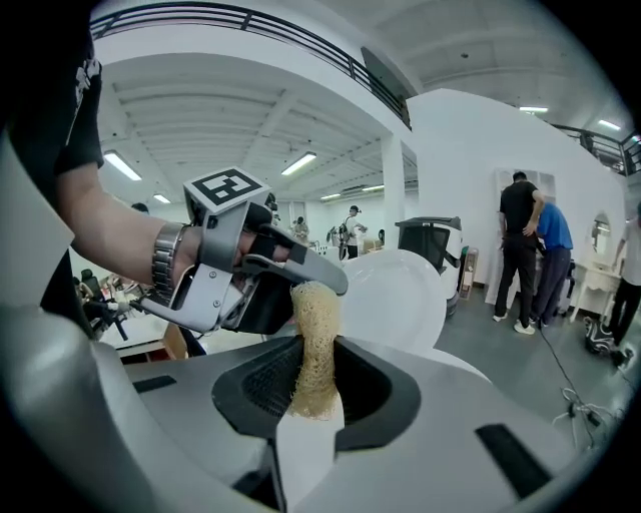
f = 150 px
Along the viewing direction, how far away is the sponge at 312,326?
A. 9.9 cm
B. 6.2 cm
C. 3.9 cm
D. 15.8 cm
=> A. 9.9 cm
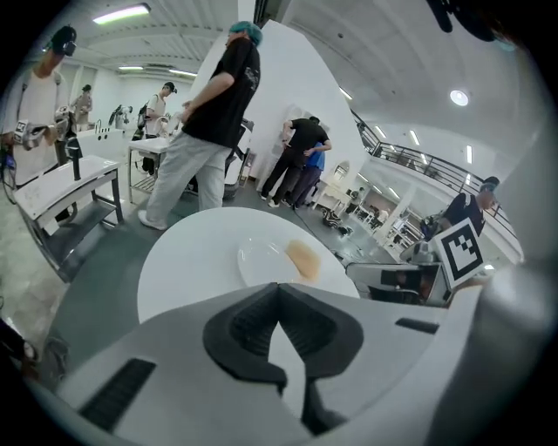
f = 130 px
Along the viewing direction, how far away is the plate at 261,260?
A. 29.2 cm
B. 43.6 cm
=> A. 29.2 cm
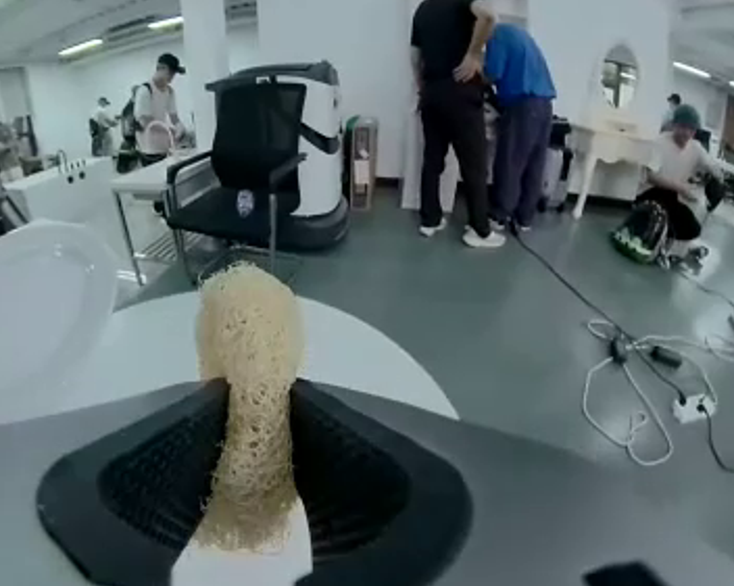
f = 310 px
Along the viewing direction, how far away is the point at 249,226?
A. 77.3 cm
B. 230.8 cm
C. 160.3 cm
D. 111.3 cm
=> D. 111.3 cm
